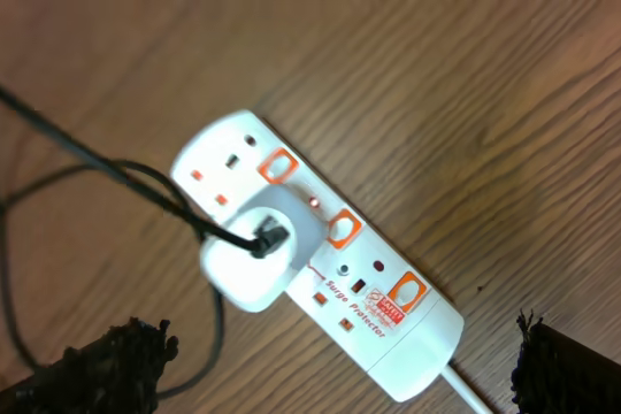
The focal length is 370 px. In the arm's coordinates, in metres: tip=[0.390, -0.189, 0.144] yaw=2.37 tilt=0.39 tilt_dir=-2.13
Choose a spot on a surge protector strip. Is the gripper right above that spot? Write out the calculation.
Surge protector strip: pixel (368, 298)
Spot straight below the gripper: (363, 253)
Error right in the image ≈ 0.004 m
Error up in the image ≈ -0.027 m
Image right, in the arm's axes = (cos(yaw), sin(yaw)) = (cos(2.37), sin(2.37)) = (-0.717, 0.697)
Image up, in the arm's axes = (-sin(yaw), cos(yaw)) = (-0.697, -0.717)
Move = error right * image right + error up * image up = 0.004 * (-0.717, 0.697) + (-0.027) * (-0.697, -0.717) = (0.016, 0.022) m
Target = tip + move = (0.390, -0.189) + (0.016, 0.022) = (0.406, -0.167) m
Distance to move = sqrt(0.016^2 + 0.022^2) = 0.027 m
Lined up (within 0.02 m)? 0.027 >= 0.02, so no
